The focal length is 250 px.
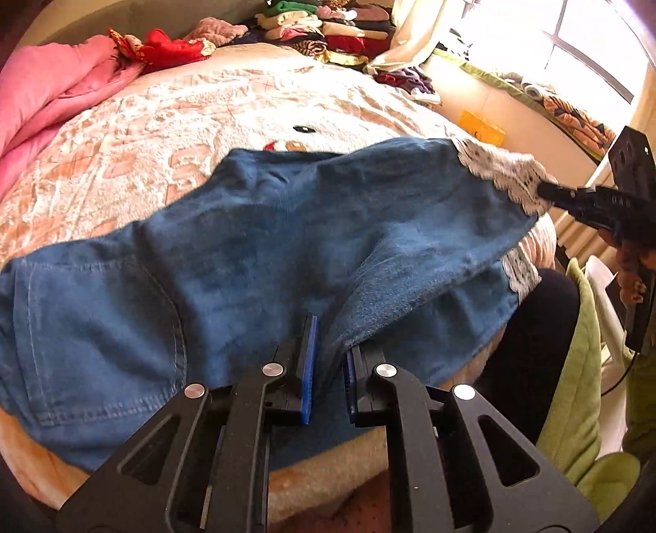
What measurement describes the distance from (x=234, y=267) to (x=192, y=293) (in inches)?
1.13

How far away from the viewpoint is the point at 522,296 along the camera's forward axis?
208 millimetres

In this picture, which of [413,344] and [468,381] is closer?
[413,344]

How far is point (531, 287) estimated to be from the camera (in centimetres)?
21.8

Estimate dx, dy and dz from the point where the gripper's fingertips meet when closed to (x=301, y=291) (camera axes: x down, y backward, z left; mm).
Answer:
(-18, -11, 14)

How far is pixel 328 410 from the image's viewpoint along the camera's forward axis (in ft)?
0.40

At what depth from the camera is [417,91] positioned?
1183mm

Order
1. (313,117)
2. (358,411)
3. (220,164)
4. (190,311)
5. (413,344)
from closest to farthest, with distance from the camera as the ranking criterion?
(358,411) < (190,311) < (413,344) < (220,164) < (313,117)

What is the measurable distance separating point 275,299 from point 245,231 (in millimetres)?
46

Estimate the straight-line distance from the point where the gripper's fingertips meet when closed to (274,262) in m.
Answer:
0.05

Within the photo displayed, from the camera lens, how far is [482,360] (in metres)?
0.20

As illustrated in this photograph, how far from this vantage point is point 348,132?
0.32 metres

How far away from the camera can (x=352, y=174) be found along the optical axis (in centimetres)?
18.7

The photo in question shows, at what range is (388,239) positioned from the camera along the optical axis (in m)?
0.16

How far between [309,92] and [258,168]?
339 mm

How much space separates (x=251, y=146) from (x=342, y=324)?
0.756ft

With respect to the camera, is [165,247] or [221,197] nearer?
[165,247]

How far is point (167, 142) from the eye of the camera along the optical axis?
0.24 m

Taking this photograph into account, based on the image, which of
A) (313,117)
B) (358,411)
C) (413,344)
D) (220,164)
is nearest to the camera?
(358,411)

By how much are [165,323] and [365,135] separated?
31.8cm

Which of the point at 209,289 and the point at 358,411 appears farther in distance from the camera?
the point at 209,289

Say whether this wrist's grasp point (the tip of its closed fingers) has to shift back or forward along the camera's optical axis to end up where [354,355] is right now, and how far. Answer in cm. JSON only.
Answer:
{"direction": "back", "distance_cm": 4.0}

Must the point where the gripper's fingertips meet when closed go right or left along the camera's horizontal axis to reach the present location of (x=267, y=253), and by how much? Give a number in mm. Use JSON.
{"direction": "left", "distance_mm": 35}

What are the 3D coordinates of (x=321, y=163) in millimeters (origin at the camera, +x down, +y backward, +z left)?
(-78, -192, 4)

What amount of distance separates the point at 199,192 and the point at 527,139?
1737 mm

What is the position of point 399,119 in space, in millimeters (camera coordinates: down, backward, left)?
(-247, -377, -125)

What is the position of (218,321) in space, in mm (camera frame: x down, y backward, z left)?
(32, -123, 58)
